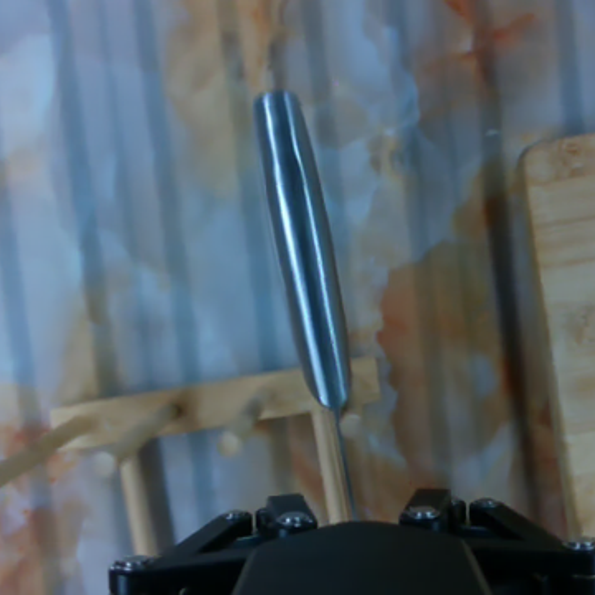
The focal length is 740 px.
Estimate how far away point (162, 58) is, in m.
0.361
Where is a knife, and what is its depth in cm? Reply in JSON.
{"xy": [304, 258], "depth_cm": 26.9}
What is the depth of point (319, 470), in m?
0.376
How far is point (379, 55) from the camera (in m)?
0.362
